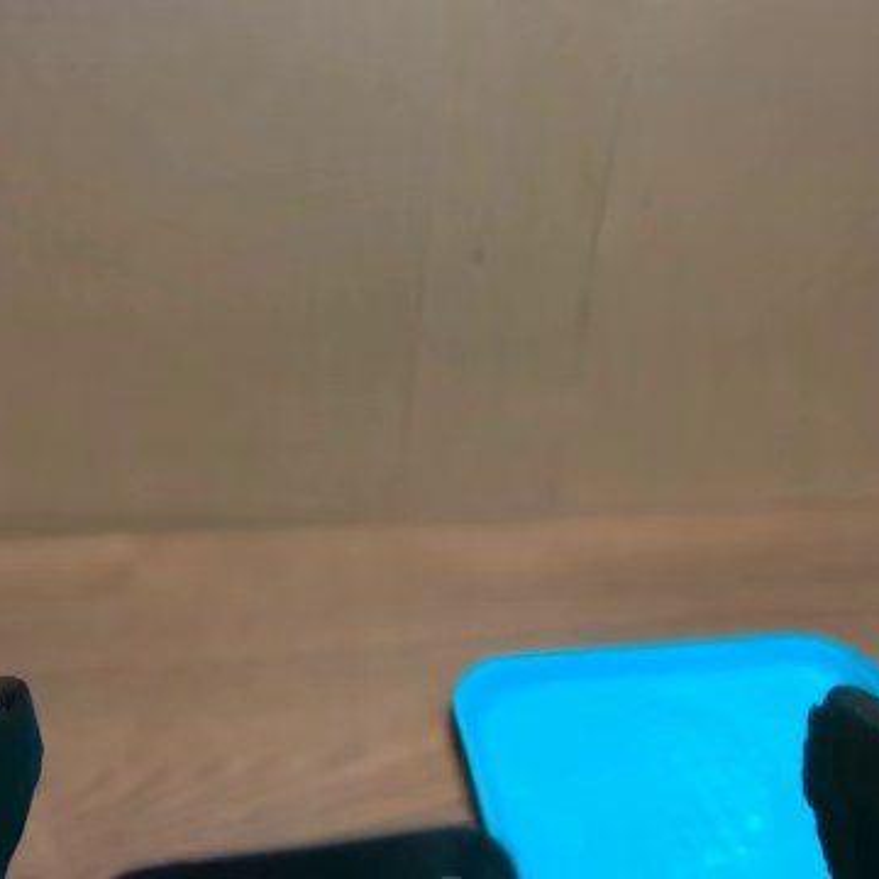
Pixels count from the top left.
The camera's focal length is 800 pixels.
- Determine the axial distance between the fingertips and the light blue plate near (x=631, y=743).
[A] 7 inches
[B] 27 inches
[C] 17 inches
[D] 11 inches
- D
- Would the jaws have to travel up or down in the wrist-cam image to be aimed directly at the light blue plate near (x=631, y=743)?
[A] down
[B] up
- A
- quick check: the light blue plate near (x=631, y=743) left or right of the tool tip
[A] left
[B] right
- B
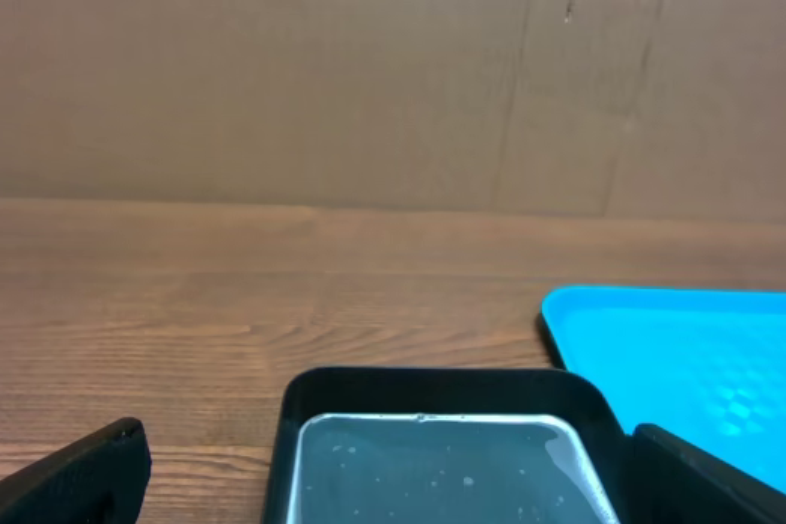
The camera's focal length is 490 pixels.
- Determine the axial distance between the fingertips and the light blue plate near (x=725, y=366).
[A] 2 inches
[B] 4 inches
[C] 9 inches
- C
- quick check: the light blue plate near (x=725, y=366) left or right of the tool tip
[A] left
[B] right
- B
